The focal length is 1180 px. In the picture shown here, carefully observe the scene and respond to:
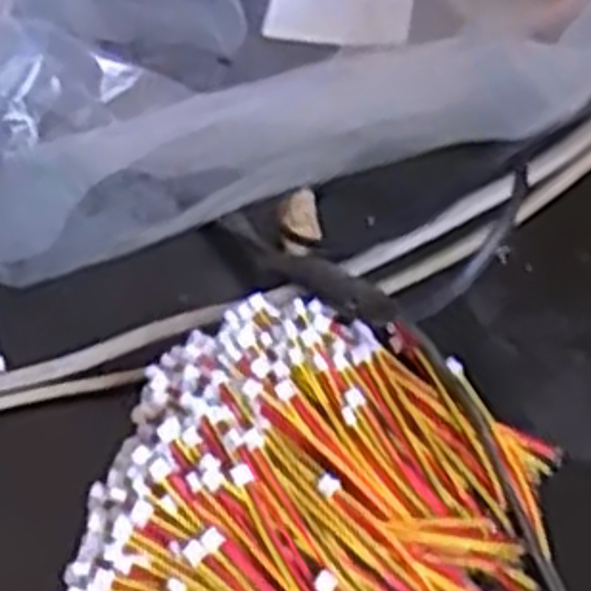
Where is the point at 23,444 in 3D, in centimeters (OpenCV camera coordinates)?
(-8.3, 4.5, 35.9)

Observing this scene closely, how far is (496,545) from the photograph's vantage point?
0.335 m

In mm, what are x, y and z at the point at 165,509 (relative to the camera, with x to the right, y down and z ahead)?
(-34, 55, 312)

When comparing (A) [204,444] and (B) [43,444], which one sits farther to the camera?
(B) [43,444]

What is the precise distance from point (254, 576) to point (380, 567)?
36mm

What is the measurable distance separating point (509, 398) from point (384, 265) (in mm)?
56

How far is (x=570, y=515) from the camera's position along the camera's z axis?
13.87 inches

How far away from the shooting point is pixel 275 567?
0.312 meters

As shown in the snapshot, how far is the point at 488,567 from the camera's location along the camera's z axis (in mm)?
333

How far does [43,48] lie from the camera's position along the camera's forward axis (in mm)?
402

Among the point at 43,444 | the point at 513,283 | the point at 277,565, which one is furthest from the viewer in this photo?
the point at 513,283

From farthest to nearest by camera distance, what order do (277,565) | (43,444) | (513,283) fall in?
(513,283) → (43,444) → (277,565)

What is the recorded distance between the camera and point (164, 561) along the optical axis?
309 mm

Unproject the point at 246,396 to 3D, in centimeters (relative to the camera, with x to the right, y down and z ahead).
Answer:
(-1.4, 2.8, 33.8)

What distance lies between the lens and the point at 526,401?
37.8 centimetres

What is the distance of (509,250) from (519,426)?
6.8 cm

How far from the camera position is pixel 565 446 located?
0.368 metres

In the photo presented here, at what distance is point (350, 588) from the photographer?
317mm

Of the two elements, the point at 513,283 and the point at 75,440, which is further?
the point at 513,283

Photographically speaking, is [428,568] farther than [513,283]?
No

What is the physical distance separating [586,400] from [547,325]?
0.091ft

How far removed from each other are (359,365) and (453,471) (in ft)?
0.131

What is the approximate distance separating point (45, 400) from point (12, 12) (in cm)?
13.1
